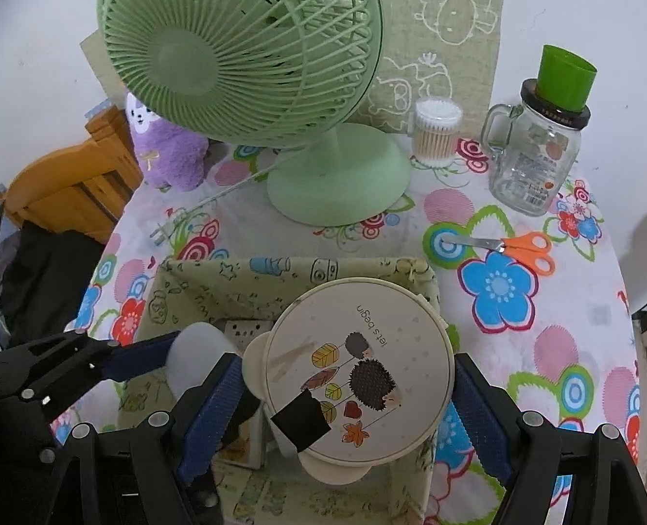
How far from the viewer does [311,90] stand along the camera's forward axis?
152mm

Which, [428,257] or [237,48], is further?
[428,257]

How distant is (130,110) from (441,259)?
447mm

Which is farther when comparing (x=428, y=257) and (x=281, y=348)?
(x=428, y=257)

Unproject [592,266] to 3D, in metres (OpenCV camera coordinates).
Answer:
(0.296, -0.001, 0.231)

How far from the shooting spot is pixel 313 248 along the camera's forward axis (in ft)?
1.001

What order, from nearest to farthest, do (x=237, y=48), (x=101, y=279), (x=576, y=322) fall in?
(x=237, y=48), (x=576, y=322), (x=101, y=279)

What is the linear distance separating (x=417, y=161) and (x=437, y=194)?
0.063 m

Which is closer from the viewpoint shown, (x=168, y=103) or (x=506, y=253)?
(x=168, y=103)

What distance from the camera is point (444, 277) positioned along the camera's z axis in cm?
26.2

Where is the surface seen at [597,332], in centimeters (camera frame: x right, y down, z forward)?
(26.9, 6.6, 19.6)

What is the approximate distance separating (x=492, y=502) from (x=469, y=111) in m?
0.440

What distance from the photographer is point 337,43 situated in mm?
124

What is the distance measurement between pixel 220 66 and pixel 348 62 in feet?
0.231

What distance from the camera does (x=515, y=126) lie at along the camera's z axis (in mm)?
221

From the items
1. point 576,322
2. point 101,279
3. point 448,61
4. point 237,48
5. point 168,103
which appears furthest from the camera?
point 101,279

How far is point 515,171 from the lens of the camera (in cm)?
24.8

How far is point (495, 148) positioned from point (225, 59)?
0.977 feet

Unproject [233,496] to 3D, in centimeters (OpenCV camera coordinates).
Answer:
(-5.4, 13.1, 12.6)

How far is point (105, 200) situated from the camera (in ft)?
1.864

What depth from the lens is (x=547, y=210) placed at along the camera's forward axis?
10.39 inches

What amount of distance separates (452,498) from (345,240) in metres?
0.260

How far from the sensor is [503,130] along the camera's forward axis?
10.29 inches
